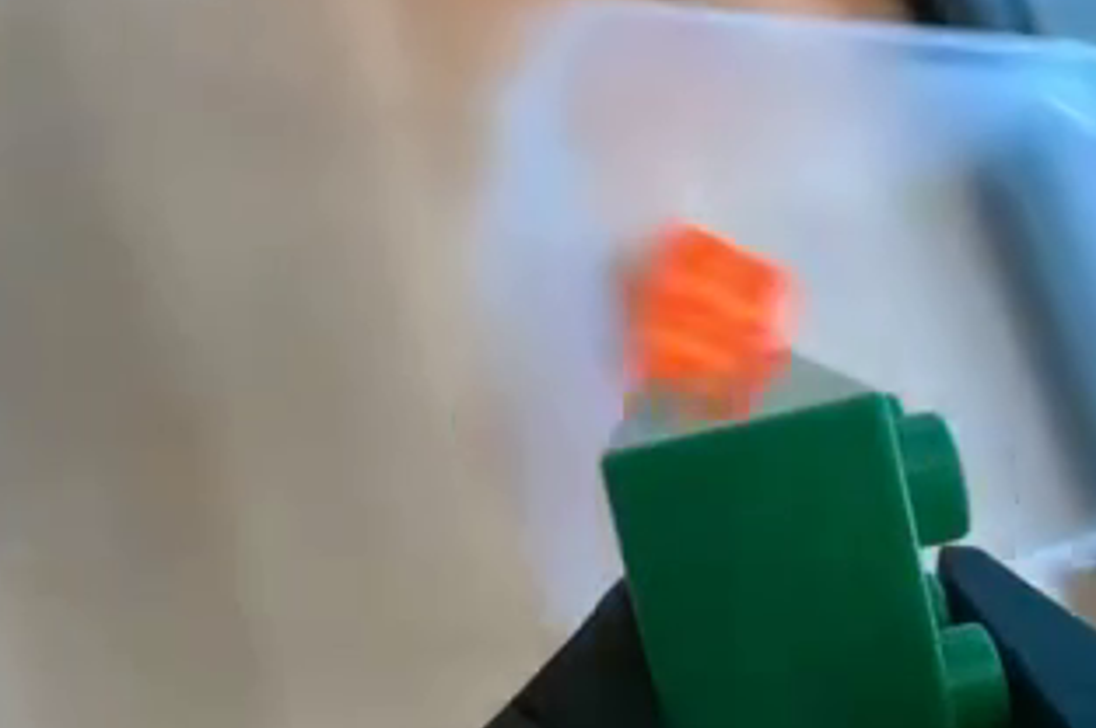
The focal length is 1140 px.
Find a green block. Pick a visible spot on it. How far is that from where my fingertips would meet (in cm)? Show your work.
Where the fingertips would meet: pixel (813, 602), depth ≈ 10.9 cm
Green block: pixel (786, 505), depth ≈ 7.6 cm
Forward = object depth - fingertip depth = 7.6 - 10.9 = -3.3 cm
Right of the fingertips ≈ -0.5 cm
Down from the fingertips ≈ -1.2 cm
Total distance = sqrt(forward^2 + right^2 + down^2) = sqrt((-3.3)^2 + (-0.5)^2 + (-1.2)^2) = 3.5 cm
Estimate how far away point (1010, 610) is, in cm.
9.0
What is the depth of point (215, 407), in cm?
21.9
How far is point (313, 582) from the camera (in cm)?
21.7
